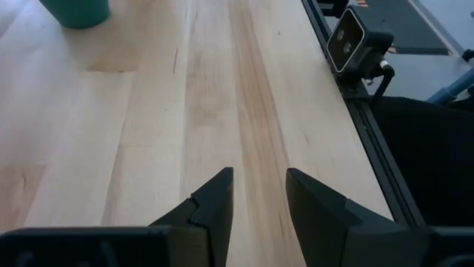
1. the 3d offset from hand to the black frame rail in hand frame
105 millimetres to the right, 48 millimetres down and 45 millimetres forward
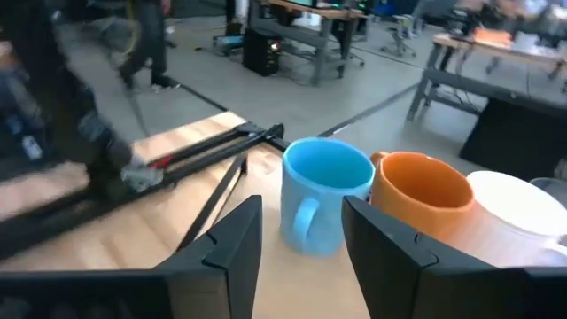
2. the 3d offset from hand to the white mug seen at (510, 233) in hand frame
186 millimetres to the right, 90 millimetres down and 111 millimetres forward
